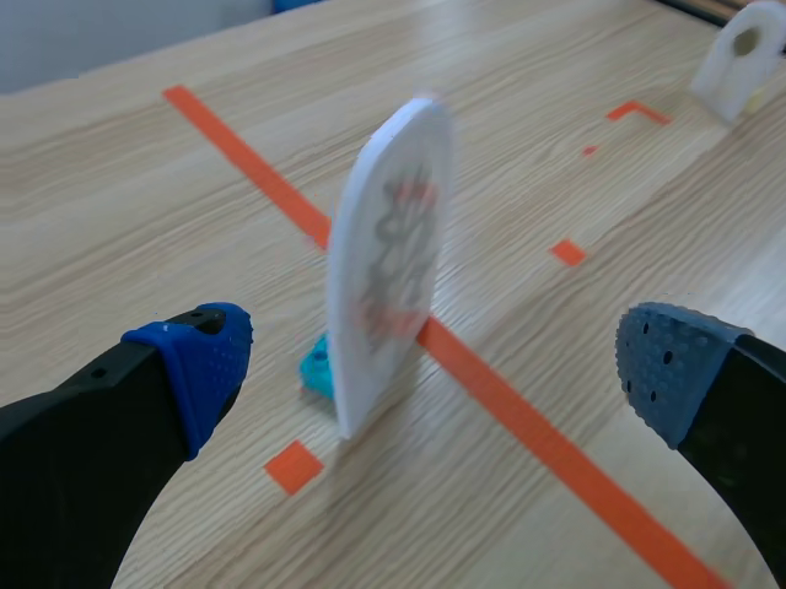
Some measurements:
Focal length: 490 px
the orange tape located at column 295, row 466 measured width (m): 0.020
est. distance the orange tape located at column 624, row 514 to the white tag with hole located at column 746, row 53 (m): 0.406
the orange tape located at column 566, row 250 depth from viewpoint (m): 0.319
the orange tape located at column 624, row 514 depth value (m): 0.222
